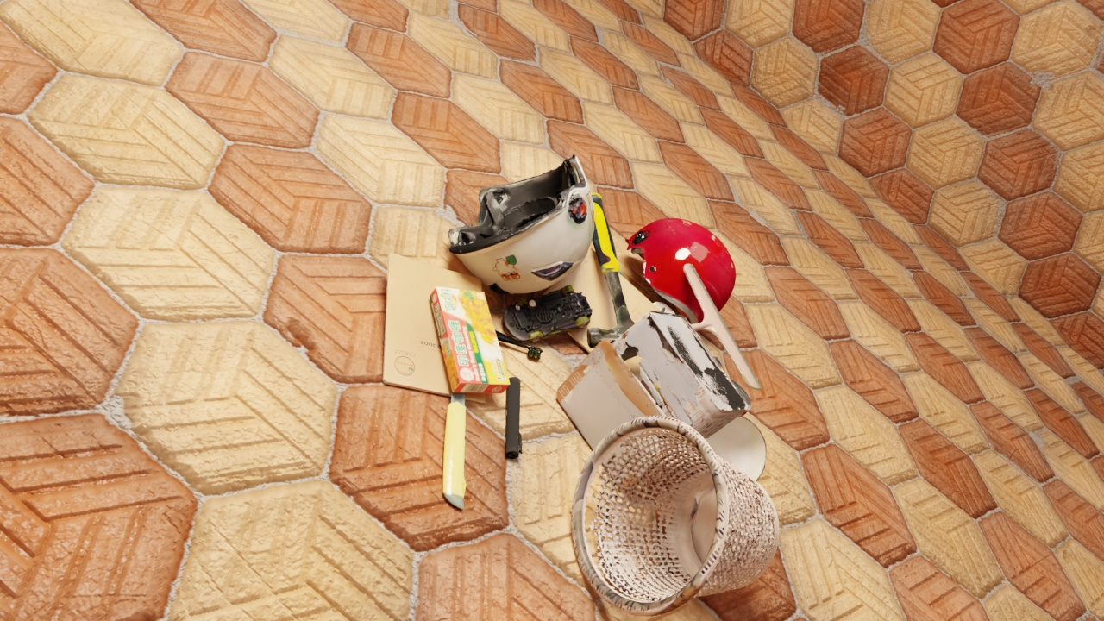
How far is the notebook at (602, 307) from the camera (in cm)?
129.3
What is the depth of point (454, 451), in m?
0.981
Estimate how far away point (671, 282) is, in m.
1.370
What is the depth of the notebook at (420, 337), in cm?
108.8
